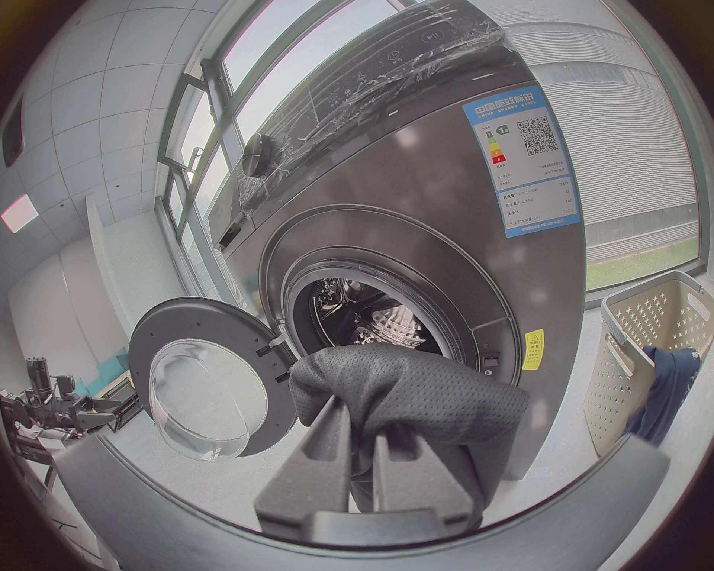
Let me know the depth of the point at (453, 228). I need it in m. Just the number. 0.145
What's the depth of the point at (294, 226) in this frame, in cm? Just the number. 25.1
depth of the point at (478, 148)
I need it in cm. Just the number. 10.7
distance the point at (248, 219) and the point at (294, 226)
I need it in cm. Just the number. 9.6
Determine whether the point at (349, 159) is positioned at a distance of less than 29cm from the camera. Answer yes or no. yes
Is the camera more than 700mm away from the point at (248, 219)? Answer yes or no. no
